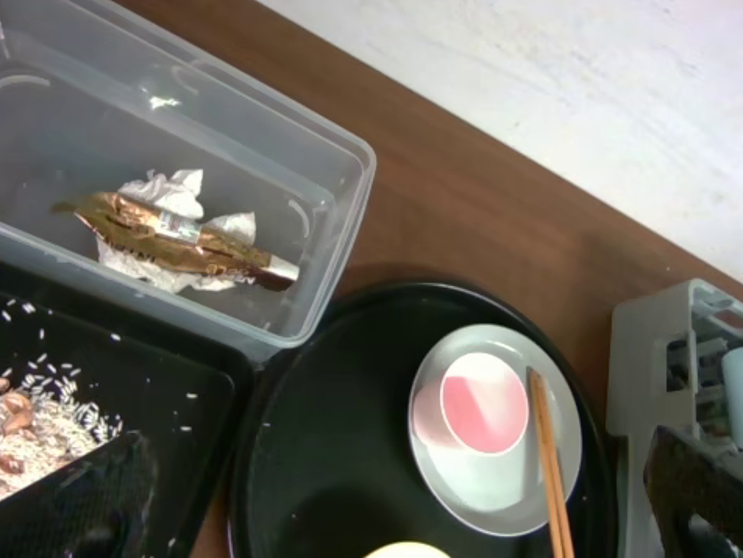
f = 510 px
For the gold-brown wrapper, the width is 4.1 cm.
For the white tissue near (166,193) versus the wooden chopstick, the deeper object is the wooden chopstick.
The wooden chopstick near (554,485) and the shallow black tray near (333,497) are 20.3 cm apart.
